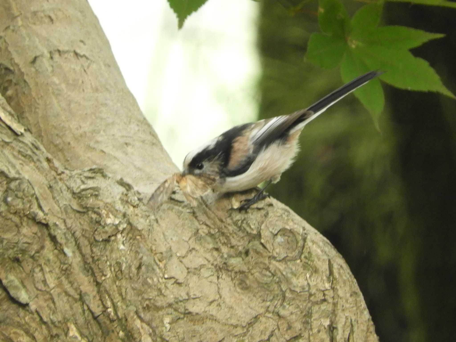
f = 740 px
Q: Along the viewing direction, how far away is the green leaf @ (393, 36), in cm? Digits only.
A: 40.9
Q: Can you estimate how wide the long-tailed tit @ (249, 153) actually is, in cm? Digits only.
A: 4.5
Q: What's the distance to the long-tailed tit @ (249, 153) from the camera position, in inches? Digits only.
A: 17.6
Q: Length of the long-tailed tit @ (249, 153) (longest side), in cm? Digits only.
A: 15.8
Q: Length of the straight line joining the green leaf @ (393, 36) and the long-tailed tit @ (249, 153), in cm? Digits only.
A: 10.7
